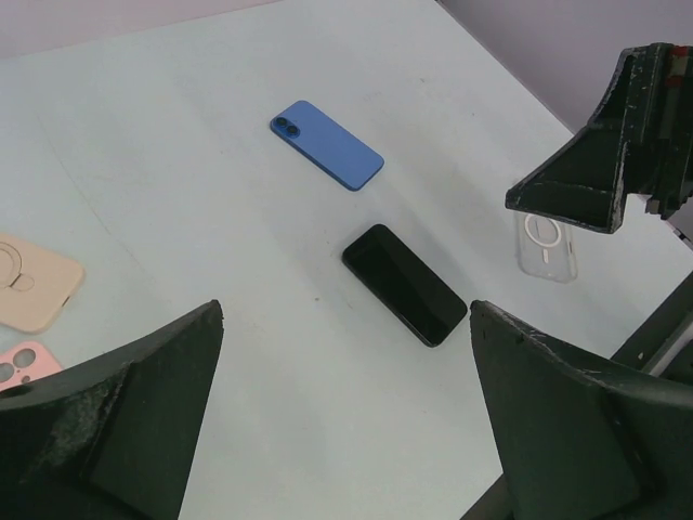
The arm's lateral step to align the jaws with the pink case at column 29, row 362 is 26.9 centimetres left.
The side-to-side move that centers the gripper on the phone at column 395, row 275 is 5.3 centimetres right.
